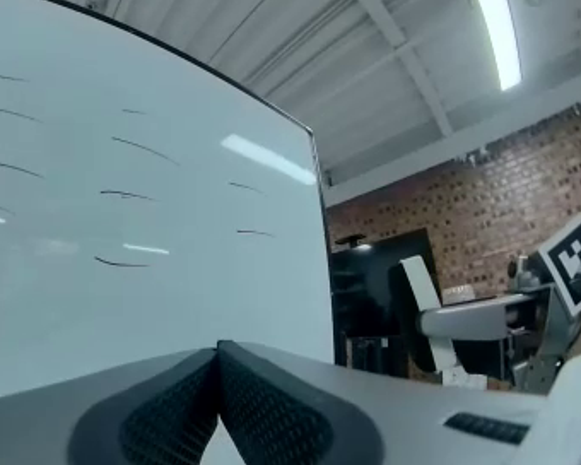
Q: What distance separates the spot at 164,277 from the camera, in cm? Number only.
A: 32.4
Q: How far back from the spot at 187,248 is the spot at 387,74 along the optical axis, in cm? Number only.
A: 144.5
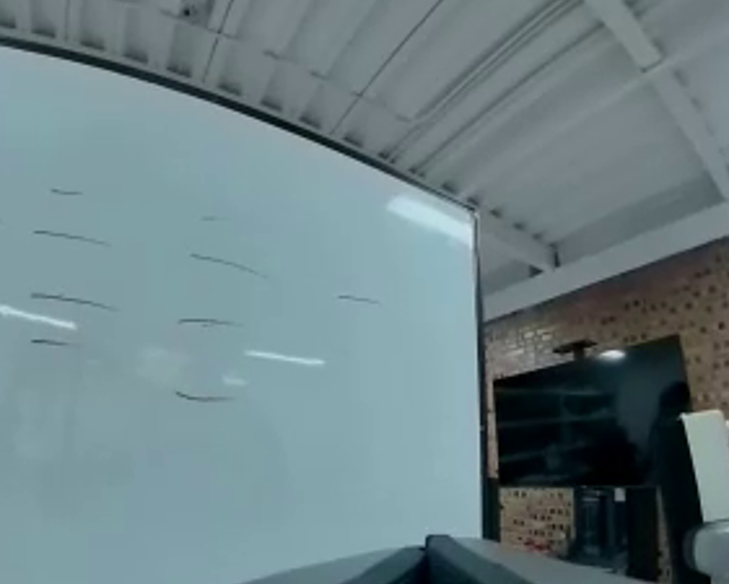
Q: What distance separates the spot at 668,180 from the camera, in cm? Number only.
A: 200.3
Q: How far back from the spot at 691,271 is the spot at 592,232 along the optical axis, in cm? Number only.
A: 55.1
